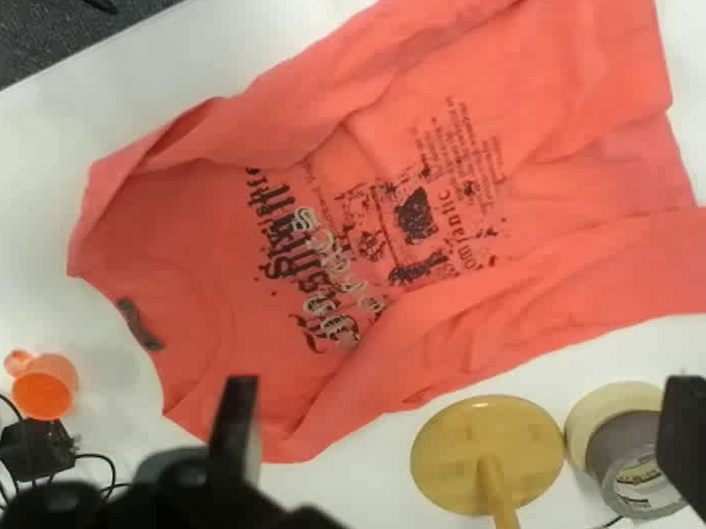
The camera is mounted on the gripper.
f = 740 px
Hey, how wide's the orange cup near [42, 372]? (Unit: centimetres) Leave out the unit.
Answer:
5.9
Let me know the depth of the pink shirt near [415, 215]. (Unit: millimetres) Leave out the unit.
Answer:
669
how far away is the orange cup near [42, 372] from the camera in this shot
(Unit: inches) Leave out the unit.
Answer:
28.1
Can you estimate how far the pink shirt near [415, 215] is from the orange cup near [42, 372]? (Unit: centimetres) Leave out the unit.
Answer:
38.4
